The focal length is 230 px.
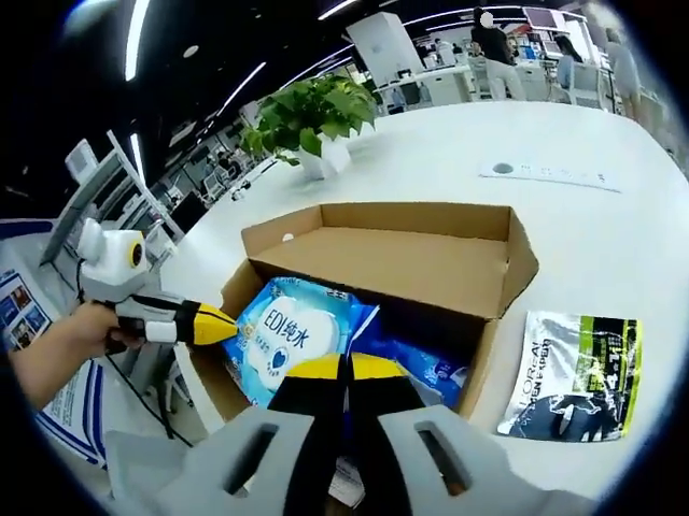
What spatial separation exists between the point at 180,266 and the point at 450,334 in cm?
107.1

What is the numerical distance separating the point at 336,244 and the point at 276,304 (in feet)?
0.372

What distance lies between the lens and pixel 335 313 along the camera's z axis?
0.151 m

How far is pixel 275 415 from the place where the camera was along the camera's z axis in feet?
0.181

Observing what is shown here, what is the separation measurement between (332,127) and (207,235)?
0.743 metres

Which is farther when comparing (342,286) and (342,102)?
(342,102)

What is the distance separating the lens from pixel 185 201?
2.172 meters

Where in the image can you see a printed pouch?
(572, 376)

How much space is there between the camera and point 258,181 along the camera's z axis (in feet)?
3.544

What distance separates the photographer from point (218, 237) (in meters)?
0.775

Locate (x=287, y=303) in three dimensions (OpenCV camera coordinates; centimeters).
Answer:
(-5.0, 4.3, 18.8)

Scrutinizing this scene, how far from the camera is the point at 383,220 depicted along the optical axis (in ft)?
1.005

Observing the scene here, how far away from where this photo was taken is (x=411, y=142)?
0.551 meters

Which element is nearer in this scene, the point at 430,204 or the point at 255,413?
the point at 255,413

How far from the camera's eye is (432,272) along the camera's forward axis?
0.556 ft

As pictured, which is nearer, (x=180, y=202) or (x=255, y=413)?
(x=255, y=413)

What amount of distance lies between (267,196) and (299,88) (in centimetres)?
44.8

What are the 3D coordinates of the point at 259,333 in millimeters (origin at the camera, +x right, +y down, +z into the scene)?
(-75, 70, 180)
